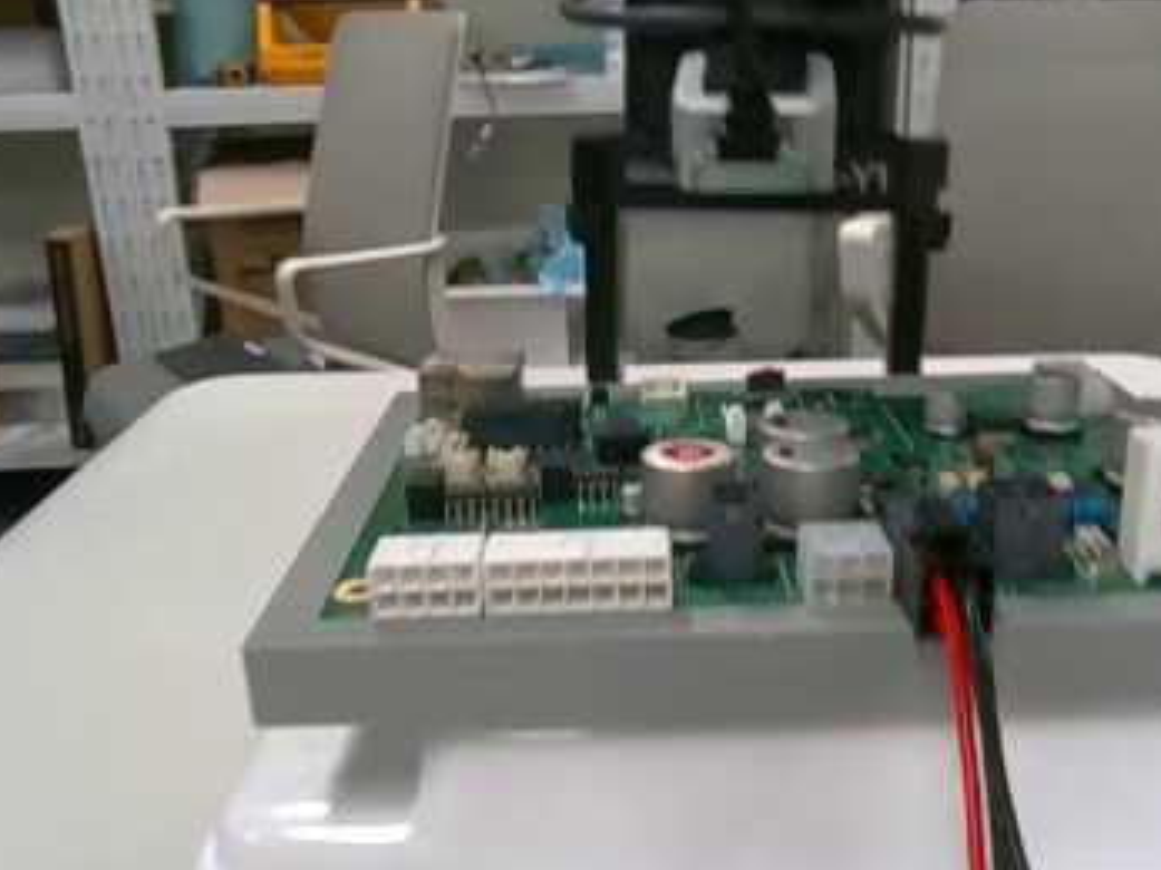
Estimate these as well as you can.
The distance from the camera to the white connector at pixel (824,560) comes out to 23.0 cm.
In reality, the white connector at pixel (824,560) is 1.7 cm wide.
